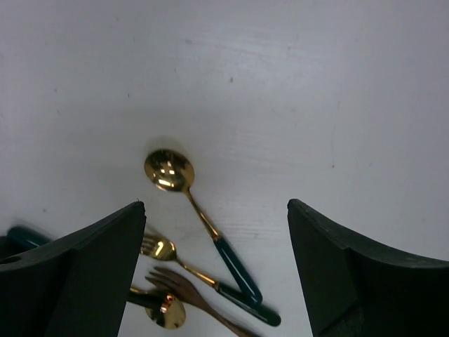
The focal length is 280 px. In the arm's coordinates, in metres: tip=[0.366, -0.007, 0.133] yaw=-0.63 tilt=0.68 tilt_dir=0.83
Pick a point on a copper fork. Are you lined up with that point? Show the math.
Copper fork: at (176, 285)
Where the gripper would land if lowered vertically: (210, 168)
Error right in the picture: about -0.036 m
Error up in the picture: about -0.118 m
Picture right, in the arm's axes = (cos(yaw), sin(yaw)) = (cos(-0.63), sin(-0.63)) = (0.808, -0.589)
Picture up, in the arm's axes = (-sin(yaw), cos(yaw)) = (0.589, 0.808)
Move = error right * picture right + error up * picture up = -0.036 * (0.808, -0.589) + (-0.118) * (0.589, 0.808) = (-0.099, -0.074) m
Target = tip + move = (0.366, -0.007) + (-0.099, -0.074) = (0.267, -0.081) m
Distance to move = sqrt((-0.099)^2 + (-0.074)^2) = 0.124 m
Lined up (within 0.02 m)? 0.124 >= 0.02, so no
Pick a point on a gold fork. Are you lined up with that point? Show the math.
Gold fork: at (158, 247)
Where the gripper would land if lowered vertically: (210, 168)
Error right in the picture: about -0.051 m
Error up in the picture: about -0.076 m
Picture right, in the arm's axes = (cos(yaw), sin(yaw)) = (cos(-0.63), sin(-0.63)) = (0.808, -0.589)
Picture up, in the arm's axes = (-sin(yaw), cos(yaw)) = (0.589, 0.808)
Move = error right * picture right + error up * picture up = -0.051 * (0.808, -0.589) + (-0.076) * (0.589, 0.808) = (-0.086, -0.031) m
Target = tip + move = (0.366, -0.007) + (-0.086, -0.031) = (0.280, -0.038) m
Distance to move = sqrt((-0.086)^2 + (-0.031)^2) = 0.091 m
Lined up (within 0.02 m)? 0.091 >= 0.02, so no
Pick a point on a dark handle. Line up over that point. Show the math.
Dark handle: at (237, 268)
Where the gripper would land if lowered vertically: (210, 168)
Error right in the picture: about 0.025 m
Error up in the picture: about -0.102 m
Picture right, in the arm's axes = (cos(yaw), sin(yaw)) = (cos(-0.63), sin(-0.63)) = (0.808, -0.589)
Picture up, in the arm's axes = (-sin(yaw), cos(yaw)) = (0.589, 0.808)
Move = error right * picture right + error up * picture up = 0.025 * (0.808, -0.589) + (-0.102) * (0.589, 0.808) = (-0.040, -0.097) m
Target = tip + move = (0.366, -0.007) + (-0.040, -0.097) = (0.326, -0.104) m
Distance to move = sqrt((-0.040)^2 + (-0.097)^2) = 0.105 m
Lined up before moving (within 0.02 m)? 0.105 >= 0.02, so no
